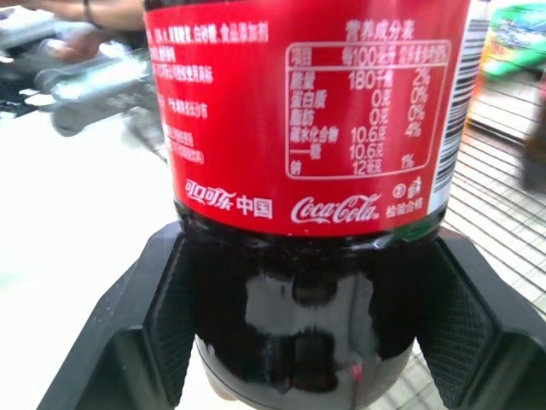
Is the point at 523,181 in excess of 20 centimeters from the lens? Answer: yes
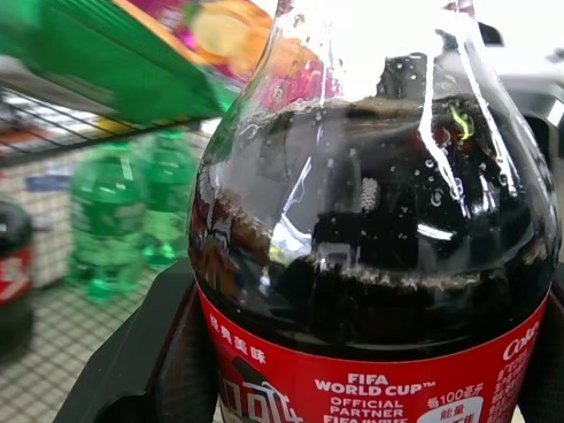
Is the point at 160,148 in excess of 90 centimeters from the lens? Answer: no
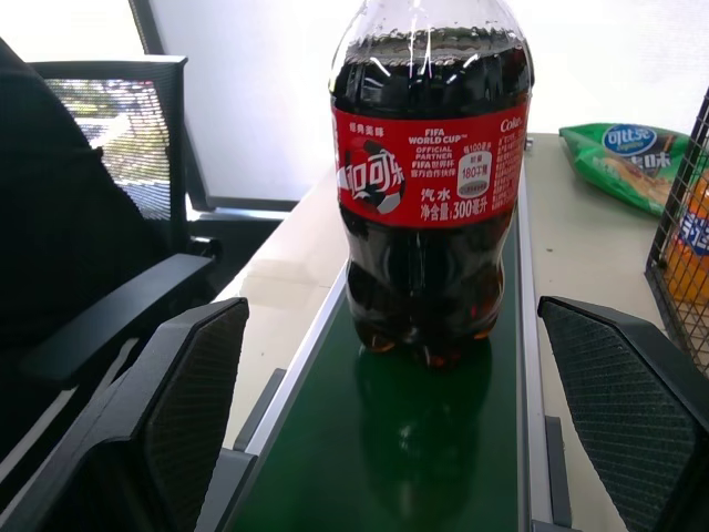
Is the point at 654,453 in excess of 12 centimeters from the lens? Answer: no
